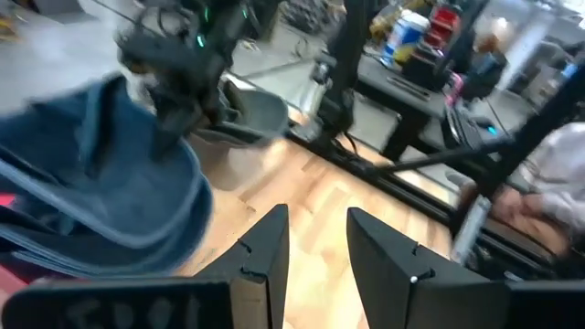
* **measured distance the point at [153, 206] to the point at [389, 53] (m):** 1.148
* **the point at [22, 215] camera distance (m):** 0.283
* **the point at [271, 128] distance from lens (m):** 0.521
